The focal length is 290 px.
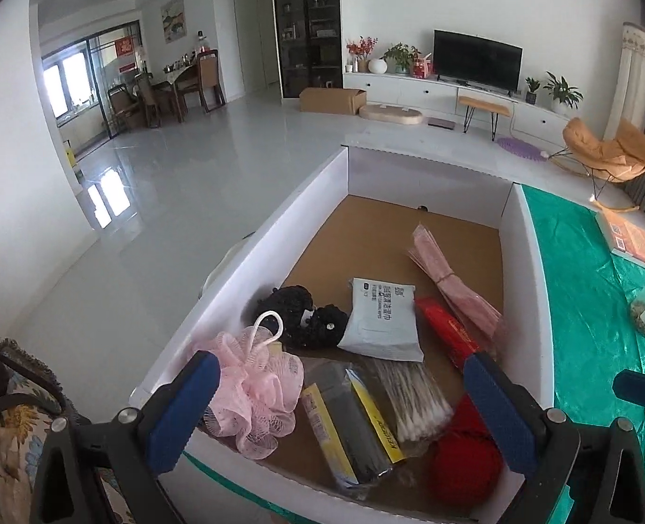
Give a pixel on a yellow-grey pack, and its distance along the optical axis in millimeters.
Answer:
(355, 426), 204 millimeters

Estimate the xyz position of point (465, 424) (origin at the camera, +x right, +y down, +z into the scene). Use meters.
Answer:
(0.124, 0.144, 0.205)

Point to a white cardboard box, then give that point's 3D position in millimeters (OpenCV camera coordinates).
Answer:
(524, 276), at (228, 15, 271)

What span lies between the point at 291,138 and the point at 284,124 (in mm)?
414

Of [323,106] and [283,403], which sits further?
[323,106]

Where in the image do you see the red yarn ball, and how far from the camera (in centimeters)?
[465,464], 17.5 centimeters

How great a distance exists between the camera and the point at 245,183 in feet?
5.83

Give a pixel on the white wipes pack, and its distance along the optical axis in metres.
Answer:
(383, 318), 0.304 metres

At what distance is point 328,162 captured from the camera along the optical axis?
43.5 centimetres

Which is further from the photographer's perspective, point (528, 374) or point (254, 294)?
point (254, 294)

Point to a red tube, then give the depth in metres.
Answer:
(449, 327), 0.288 metres

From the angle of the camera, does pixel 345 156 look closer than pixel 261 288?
No

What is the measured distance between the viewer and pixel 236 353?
0.694 ft

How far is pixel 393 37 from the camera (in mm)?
2222

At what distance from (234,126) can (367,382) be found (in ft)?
10.12

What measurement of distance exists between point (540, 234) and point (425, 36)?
2790 mm

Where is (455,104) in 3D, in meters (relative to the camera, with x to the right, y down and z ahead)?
(1.246, -1.517, 2.264)

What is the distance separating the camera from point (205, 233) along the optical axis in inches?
57.06

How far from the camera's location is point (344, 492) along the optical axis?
0.18 metres

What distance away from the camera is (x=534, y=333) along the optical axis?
0.672 ft

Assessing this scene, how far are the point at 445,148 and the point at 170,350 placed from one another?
2.26 metres

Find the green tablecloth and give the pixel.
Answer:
(594, 323)

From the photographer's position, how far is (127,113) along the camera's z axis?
10.634 ft
